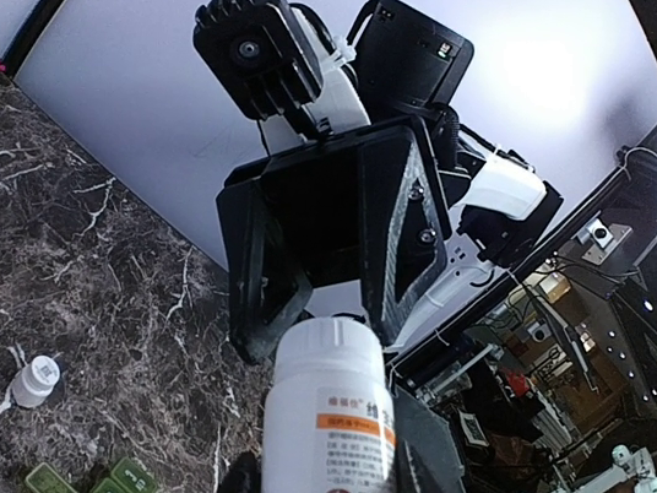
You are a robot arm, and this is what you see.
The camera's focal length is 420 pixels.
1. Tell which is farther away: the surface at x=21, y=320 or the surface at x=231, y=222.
Measured from the camera, the farther of the surface at x=21, y=320 and the surface at x=231, y=222 is the surface at x=21, y=320.
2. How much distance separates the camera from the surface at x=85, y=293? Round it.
The surface at x=85, y=293 has a depth from the camera of 41 centimeters.
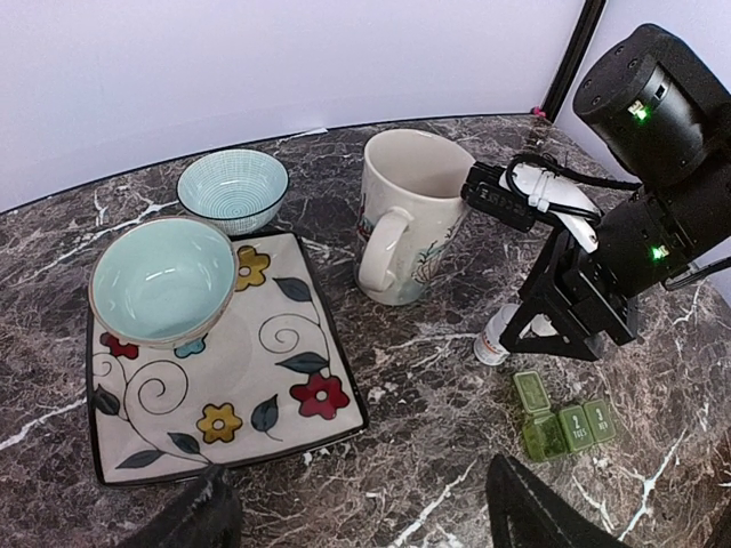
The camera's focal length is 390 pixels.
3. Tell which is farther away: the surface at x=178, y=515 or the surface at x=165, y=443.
Measured from the camera, the farther of the surface at x=178, y=515 and the surface at x=165, y=443 is the surface at x=165, y=443.
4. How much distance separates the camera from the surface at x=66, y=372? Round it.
The surface at x=66, y=372 has a depth from the camera of 27 centimeters.
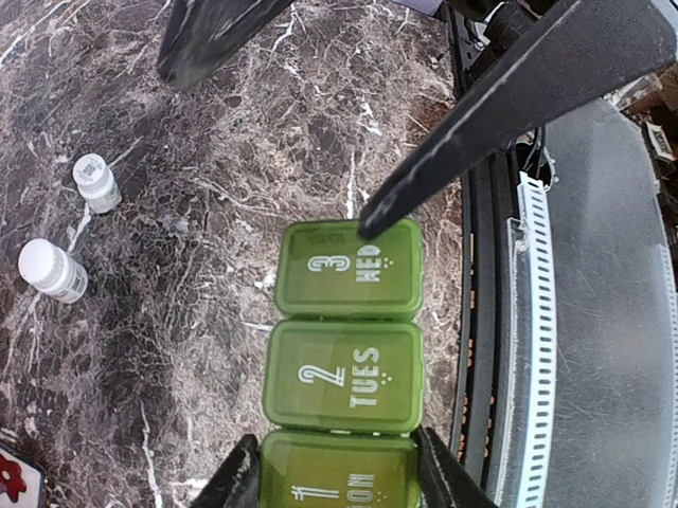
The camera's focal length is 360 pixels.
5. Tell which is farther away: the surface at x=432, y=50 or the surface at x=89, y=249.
Measured from the camera, the farther of the surface at x=432, y=50 and the surface at x=89, y=249 is the surface at x=432, y=50.
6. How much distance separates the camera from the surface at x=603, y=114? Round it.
The surface at x=603, y=114 has a depth from the camera of 53 centimeters.
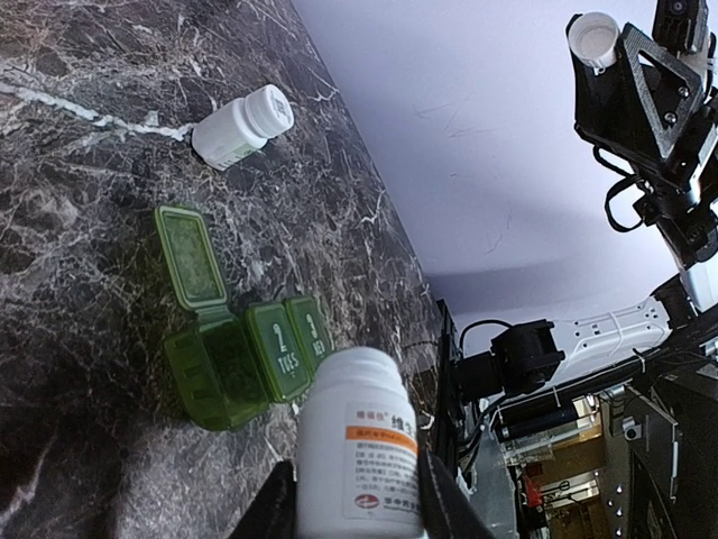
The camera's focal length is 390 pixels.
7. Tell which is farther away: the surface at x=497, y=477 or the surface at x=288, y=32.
Measured from the camera, the farther of the surface at x=497, y=477 and the surface at x=288, y=32 is the surface at x=497, y=477.
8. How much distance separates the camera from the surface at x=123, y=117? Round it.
The surface at x=123, y=117 has a depth from the camera of 14 centimeters.
